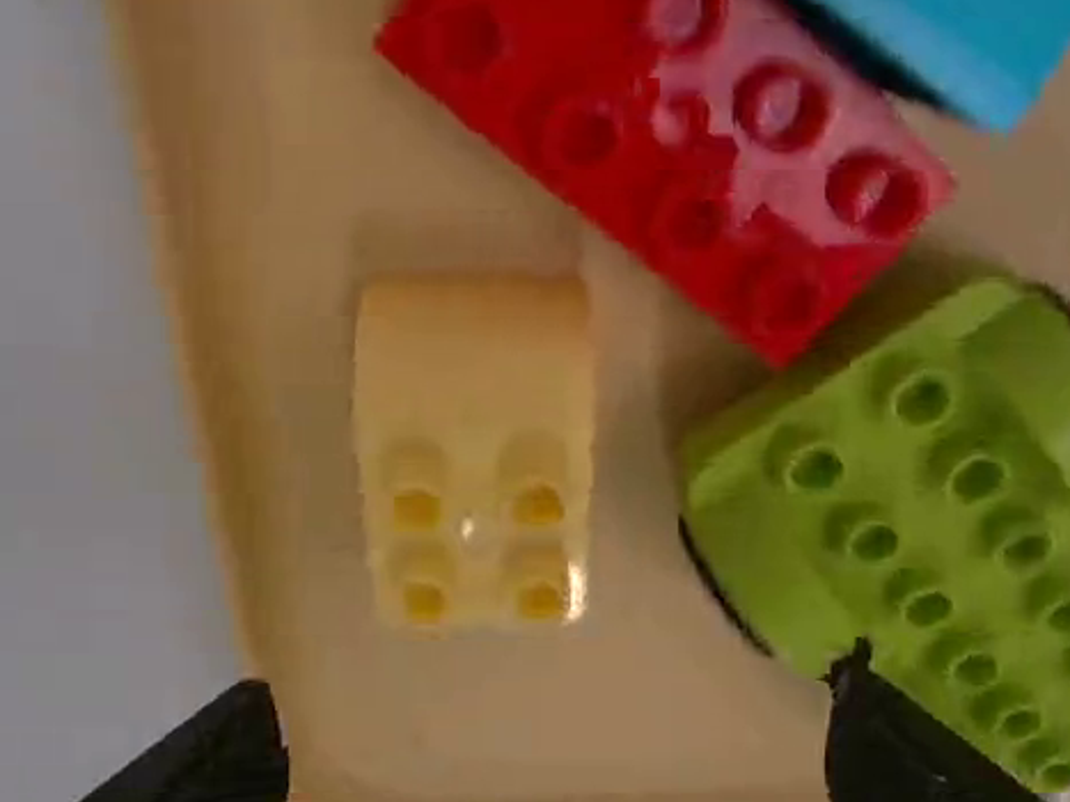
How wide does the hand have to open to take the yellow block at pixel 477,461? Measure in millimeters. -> around 34 millimeters
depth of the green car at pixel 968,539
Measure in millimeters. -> around 130 millimeters
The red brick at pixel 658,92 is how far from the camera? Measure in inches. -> around 4.0 inches
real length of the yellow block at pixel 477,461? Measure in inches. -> around 2.1 inches
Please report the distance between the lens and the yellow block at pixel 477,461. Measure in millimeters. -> around 126 millimeters
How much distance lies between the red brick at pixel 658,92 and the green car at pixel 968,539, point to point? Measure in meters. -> around 0.079 meters
